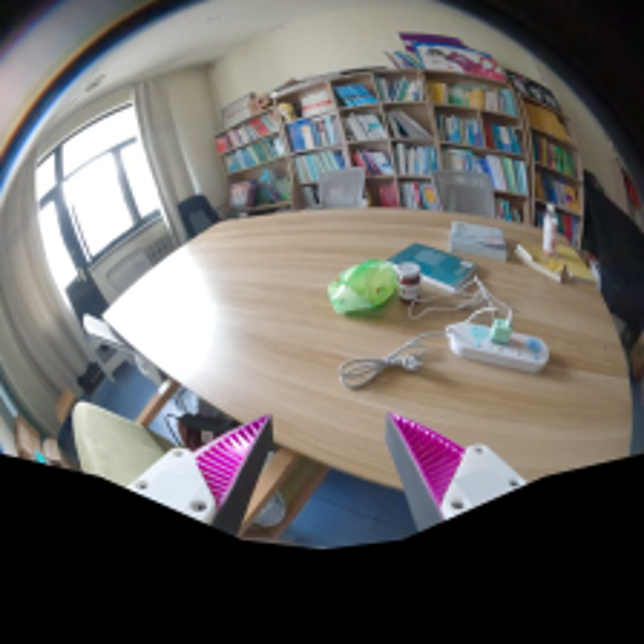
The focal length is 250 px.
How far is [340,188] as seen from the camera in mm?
1986

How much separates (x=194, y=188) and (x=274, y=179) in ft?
2.999

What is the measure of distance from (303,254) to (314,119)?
5.864ft

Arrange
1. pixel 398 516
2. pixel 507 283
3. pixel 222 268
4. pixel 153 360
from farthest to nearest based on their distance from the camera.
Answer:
1. pixel 222 268
2. pixel 398 516
3. pixel 153 360
4. pixel 507 283

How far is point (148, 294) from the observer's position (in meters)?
1.071

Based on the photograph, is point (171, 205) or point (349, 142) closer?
point (349, 142)

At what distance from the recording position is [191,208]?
213.6 centimetres

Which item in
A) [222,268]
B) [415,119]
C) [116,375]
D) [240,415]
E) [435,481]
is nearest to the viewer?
[435,481]

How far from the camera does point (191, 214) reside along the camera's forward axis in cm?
214.2

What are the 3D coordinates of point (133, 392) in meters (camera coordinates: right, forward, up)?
(-1.499, 1.503, -0.562)

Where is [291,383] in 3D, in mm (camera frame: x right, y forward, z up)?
(-61, 484, -123)

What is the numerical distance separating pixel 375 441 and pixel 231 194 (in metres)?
2.992

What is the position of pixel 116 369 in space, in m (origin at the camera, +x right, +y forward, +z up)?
(-2.001, 1.769, -0.464)

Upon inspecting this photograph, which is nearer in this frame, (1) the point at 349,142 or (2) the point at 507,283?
(2) the point at 507,283

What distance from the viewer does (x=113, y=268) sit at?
1505mm

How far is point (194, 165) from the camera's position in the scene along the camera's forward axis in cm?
209.6

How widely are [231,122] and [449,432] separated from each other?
3303 mm

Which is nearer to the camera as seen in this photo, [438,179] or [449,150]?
[438,179]

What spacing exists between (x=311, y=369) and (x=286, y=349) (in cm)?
9.2

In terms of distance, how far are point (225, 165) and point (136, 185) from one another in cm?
116.1

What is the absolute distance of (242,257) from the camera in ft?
3.493

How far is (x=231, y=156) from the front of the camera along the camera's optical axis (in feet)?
7.663

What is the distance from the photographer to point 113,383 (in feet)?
5.307
